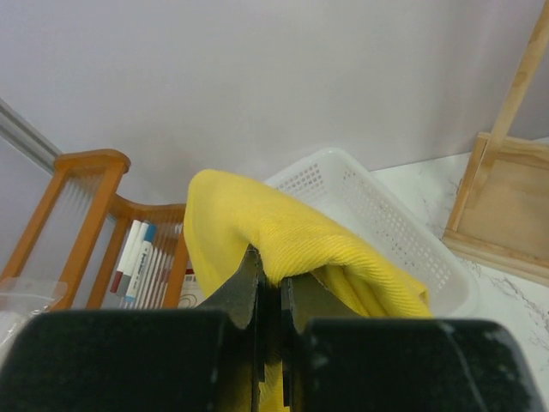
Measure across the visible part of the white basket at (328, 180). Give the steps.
Actual span ≈ 34.9 cm
Opposite edges: (298, 161), (477, 301)
Span in the image = √((477 − 298)² + (301 − 161)²) = 227 px
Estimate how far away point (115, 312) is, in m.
0.04
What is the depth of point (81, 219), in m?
0.41
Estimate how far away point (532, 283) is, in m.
0.51
